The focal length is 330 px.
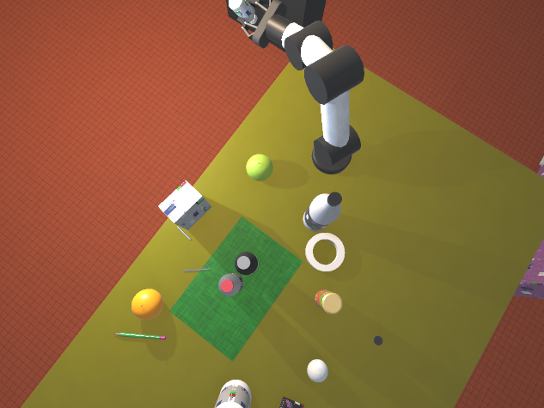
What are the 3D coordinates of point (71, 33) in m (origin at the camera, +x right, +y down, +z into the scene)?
(-1.312, -1.121, 2.126)

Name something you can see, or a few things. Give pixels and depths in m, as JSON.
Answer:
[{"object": "ball", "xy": [317, 370], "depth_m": 0.871}, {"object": "can", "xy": [328, 301], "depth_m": 0.830}, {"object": "pen", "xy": [141, 336], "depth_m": 0.924}]

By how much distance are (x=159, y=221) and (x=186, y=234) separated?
0.986 m

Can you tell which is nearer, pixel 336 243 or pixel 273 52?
pixel 336 243

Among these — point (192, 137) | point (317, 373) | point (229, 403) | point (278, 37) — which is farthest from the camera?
point (192, 137)

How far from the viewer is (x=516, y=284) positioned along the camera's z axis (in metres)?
0.977

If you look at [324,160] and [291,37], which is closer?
[291,37]

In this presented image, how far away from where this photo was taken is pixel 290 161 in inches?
41.08

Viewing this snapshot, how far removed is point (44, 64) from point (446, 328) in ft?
8.505

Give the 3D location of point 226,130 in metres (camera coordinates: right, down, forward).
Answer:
(-0.282, -0.457, 2.008)

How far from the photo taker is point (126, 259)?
72.63 inches

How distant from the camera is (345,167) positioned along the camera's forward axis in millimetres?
1008

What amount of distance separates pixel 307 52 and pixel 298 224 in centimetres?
48.2

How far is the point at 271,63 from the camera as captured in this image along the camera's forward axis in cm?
210.4

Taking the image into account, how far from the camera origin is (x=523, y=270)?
98.5 centimetres

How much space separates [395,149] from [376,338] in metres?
0.586

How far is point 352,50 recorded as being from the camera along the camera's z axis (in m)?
0.710

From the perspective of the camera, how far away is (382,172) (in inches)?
40.97
